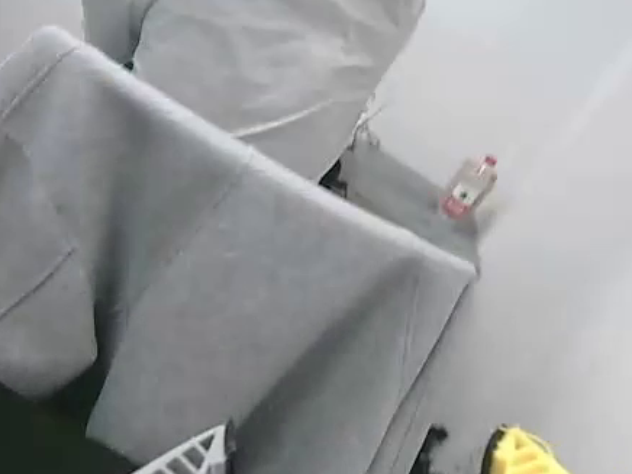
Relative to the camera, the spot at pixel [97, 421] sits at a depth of 0.6m.
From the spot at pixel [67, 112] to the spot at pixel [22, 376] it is 0.2m.
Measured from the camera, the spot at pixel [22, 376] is 0.5m away.
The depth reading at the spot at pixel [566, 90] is 1.8m.
